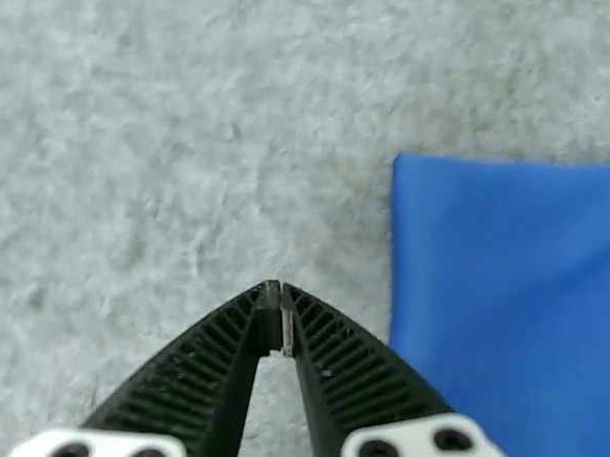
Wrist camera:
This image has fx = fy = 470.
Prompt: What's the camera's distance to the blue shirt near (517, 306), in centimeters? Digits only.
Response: 18.2

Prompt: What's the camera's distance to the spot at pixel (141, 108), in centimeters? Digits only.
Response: 17.4

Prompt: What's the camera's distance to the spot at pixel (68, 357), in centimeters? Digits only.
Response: 17.2

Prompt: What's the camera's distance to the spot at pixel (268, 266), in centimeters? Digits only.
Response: 18.0

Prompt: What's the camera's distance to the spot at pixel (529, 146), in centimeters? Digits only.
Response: 19.3

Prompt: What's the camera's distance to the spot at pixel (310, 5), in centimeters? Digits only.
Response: 18.3

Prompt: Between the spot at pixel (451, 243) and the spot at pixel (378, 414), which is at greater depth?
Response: spot at pixel (451, 243)

